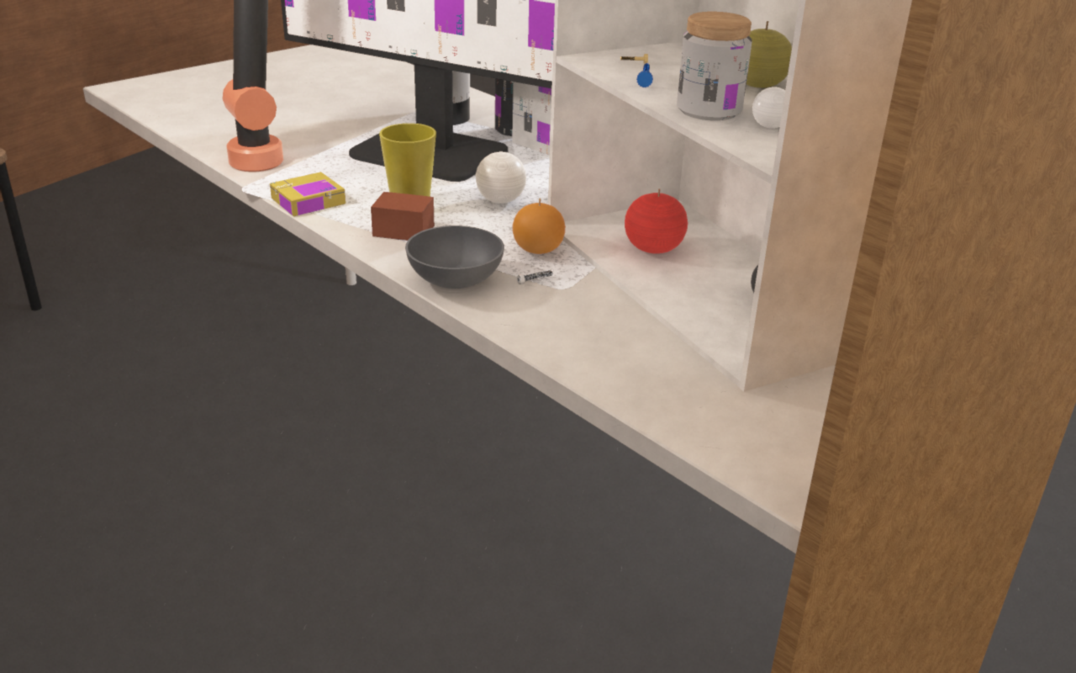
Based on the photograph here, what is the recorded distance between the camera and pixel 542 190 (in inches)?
61.40

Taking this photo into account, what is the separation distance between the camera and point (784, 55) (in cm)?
118.6

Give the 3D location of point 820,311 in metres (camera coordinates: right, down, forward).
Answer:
(0.301, -0.026, 1.102)

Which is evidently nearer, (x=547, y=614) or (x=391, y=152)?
(x=391, y=152)

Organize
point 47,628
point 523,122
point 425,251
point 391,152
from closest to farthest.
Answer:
point 425,251, point 391,152, point 523,122, point 47,628

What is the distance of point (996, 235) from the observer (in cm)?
88.6

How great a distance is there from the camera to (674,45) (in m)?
1.37

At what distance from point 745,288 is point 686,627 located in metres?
0.89

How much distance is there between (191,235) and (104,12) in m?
0.96

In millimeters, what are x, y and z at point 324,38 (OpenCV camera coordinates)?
(-345, -480, 1662)

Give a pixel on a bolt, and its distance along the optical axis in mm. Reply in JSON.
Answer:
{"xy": [645, 76], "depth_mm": 1207}

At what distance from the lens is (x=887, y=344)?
819 mm

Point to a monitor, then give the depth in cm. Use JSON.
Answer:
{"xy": [435, 52], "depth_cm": 157.9}

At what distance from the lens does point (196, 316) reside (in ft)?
9.41

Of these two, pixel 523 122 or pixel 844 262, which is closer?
pixel 844 262

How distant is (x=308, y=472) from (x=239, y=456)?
0.17m

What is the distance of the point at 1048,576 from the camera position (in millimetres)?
2081

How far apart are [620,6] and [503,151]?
40.2 cm

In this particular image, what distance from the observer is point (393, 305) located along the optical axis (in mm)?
2954
